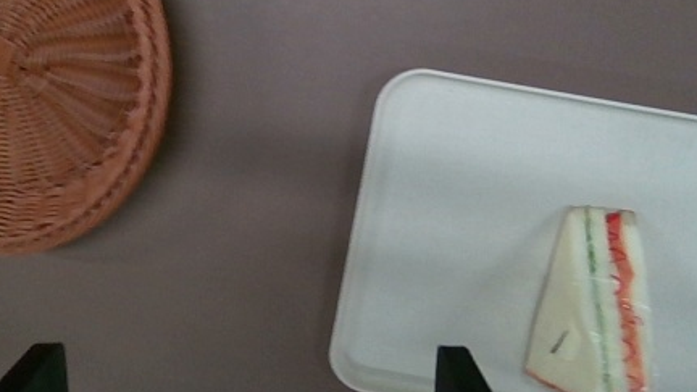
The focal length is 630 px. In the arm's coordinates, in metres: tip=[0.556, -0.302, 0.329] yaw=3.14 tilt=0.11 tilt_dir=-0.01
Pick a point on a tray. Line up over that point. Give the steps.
Tray: pixel (460, 207)
Going straight down, the gripper lands at: (332, 150)
Error right in the picture ≈ 0.098 m
Error up in the picture ≈ -0.044 m
Picture right, in the arm's axes = (cos(yaw), sin(yaw)) = (cos(3.14), sin(3.14)) = (-1.000, 0.002)
Picture up, in the arm's axes = (-sin(yaw), cos(yaw)) = (-0.002, -1.000)
Move = error right × picture right + error up × picture up = 0.098 × (-1.000, 0.002) + (-0.044) × (-0.002, -1.000) = (-0.098, 0.044) m
Goal = tip + move = (0.556, -0.302) + (-0.098, 0.044) = (0.458, -0.258) m
Length of the move = √((-0.098)² + 0.044²) = 0.107 m
Lined up before moving (within 0.02 m)? 0.107 ≥ 0.02, so no
